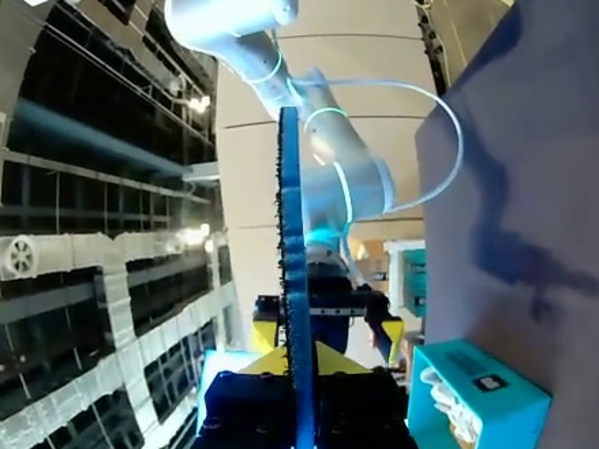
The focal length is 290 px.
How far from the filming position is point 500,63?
380mm

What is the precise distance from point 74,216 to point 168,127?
3.33 meters

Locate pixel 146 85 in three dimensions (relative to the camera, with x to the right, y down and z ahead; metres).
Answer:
(-3.494, -3.205, 5.384)

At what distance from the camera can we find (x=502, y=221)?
459mm

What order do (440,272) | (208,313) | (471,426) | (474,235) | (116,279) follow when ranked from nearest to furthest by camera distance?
(471,426) → (474,235) → (440,272) → (116,279) → (208,313)

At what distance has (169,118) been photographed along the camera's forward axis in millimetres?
6395

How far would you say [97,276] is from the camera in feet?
14.24

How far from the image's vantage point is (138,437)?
4098 millimetres

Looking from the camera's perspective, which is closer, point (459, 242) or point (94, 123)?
point (459, 242)

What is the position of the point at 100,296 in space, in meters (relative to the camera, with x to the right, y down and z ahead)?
(-3.744, 1.320, 4.353)

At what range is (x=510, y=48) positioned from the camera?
1.091ft

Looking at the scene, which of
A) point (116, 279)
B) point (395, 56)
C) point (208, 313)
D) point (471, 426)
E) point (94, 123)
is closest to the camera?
point (471, 426)

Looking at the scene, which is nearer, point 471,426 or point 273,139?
point 471,426

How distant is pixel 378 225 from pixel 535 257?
186.3cm

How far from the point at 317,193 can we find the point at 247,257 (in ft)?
6.53

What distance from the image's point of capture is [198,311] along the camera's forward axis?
7.17 meters

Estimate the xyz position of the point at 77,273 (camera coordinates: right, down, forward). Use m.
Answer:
(-3.856, 0.812, 3.855)

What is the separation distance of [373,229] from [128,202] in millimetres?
5353

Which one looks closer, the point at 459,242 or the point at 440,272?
the point at 459,242

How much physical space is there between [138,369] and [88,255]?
2497 millimetres

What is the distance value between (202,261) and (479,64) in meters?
8.16

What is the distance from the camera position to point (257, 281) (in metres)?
2.39

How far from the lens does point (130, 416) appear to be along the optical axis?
13.451 feet
